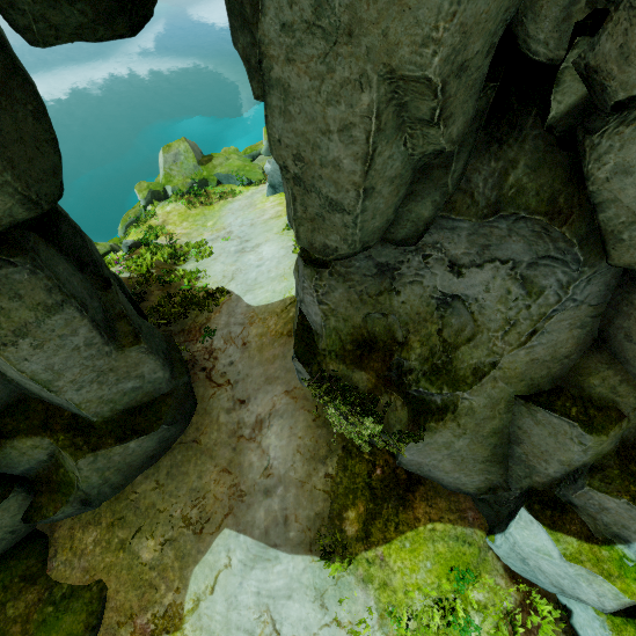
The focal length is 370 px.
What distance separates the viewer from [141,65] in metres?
69.3

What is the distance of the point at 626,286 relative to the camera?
509 centimetres

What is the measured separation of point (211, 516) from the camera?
9.82 meters

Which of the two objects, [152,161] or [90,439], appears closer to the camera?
[90,439]

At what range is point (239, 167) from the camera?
23677mm

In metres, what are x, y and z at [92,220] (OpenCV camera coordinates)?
(-25.25, -10.93, 39.88)

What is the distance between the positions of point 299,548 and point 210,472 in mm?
3052

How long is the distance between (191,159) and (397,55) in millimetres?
23970

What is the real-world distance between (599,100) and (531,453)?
18.3 feet

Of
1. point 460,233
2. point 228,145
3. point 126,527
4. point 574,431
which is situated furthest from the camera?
point 228,145

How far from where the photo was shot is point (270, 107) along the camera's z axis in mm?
3716

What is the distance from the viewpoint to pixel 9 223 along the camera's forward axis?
5.76 m

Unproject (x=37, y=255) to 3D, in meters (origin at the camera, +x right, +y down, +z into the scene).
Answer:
(-5.43, -1.22, 6.90)

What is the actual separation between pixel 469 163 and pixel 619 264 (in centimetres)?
207

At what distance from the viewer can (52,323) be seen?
7.39 metres

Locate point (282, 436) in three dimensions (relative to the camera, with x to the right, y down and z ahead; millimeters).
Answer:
(-942, 3011, 9667)

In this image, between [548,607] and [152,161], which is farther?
[152,161]

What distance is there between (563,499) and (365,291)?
194 inches

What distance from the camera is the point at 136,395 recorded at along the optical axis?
9.79 meters

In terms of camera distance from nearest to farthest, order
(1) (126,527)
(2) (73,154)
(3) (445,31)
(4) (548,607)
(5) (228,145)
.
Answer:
(3) (445,31), (4) (548,607), (1) (126,527), (5) (228,145), (2) (73,154)

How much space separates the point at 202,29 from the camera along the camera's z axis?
72.1 m

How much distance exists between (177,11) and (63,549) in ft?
321
